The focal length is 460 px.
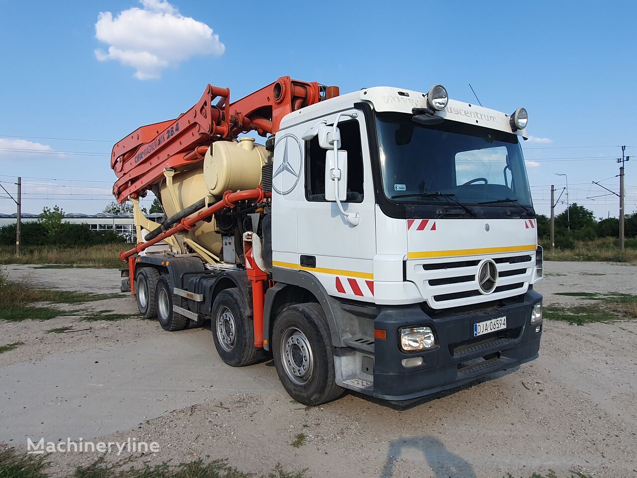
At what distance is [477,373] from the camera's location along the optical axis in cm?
413

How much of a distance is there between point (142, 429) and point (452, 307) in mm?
2962

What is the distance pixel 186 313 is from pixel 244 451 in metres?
3.90

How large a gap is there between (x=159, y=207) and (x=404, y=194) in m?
7.52

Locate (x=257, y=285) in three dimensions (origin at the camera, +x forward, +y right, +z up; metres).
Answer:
(5.40, -0.71, -0.54)

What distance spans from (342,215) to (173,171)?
5209mm

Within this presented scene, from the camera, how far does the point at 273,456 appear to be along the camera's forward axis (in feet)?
12.1

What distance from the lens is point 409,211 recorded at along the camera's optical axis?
3.81m

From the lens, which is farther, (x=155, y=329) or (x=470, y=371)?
(x=155, y=329)

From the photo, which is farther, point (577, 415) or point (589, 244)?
point (589, 244)

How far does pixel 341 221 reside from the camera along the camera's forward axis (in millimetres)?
4172

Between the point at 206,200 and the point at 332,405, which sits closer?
the point at 332,405

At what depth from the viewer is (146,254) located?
31.1ft

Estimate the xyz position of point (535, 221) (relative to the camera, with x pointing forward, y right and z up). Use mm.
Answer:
(4914, 2309, 183)

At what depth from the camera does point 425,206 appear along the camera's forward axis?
12.8 feet

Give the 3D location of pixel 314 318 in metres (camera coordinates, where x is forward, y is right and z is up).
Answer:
(4.34, -0.04, -0.75)

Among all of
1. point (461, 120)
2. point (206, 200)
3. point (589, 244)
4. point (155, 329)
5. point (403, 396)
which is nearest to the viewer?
point (403, 396)

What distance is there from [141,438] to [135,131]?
728 centimetres

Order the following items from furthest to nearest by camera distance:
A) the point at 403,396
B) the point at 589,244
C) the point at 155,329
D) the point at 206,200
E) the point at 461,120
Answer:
1. the point at 589,244
2. the point at 155,329
3. the point at 206,200
4. the point at 461,120
5. the point at 403,396

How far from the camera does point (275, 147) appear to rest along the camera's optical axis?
207 inches

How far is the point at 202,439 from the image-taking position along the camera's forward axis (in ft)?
12.8

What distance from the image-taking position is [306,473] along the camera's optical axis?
343cm

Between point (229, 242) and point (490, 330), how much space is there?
4313 mm
